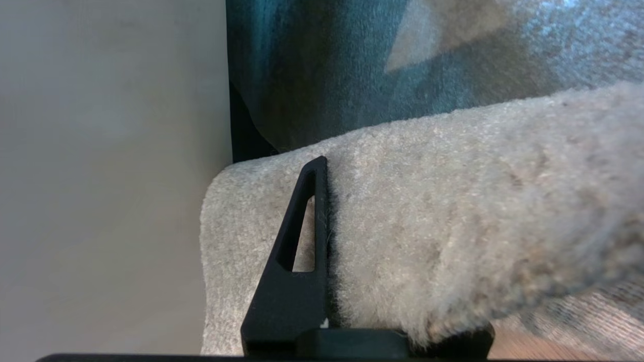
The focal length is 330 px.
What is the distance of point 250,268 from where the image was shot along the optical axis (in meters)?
0.16

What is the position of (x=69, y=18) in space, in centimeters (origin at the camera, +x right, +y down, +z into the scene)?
(-9.0, -5.8, 11.7)

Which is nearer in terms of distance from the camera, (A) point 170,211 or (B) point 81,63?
(B) point 81,63

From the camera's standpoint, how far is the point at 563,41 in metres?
0.15

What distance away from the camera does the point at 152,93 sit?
15.4 centimetres

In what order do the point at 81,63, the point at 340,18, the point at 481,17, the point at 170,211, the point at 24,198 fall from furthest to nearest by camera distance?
the point at 340,18, the point at 170,211, the point at 481,17, the point at 24,198, the point at 81,63

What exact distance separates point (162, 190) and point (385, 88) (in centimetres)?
17.9

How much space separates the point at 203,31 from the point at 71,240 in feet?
0.46

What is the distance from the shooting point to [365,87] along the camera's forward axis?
0.28m

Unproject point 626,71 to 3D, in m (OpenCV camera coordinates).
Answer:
(0.130, -0.047, 0.139)

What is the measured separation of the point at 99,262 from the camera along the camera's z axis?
0.697ft

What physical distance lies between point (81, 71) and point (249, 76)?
37.9 cm

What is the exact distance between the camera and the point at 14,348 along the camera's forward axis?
22.4 centimetres

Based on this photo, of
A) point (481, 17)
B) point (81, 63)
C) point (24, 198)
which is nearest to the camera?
point (81, 63)

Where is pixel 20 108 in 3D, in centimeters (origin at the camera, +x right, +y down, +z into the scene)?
(-11.6, -2.8, 12.7)

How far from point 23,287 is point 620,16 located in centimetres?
32.7

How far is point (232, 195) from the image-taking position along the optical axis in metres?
0.18

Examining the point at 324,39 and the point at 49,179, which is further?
the point at 324,39

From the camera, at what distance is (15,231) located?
0.16 m

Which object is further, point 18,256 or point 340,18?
point 340,18

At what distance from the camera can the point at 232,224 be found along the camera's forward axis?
17.8cm

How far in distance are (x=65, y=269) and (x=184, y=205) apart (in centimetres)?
7.8
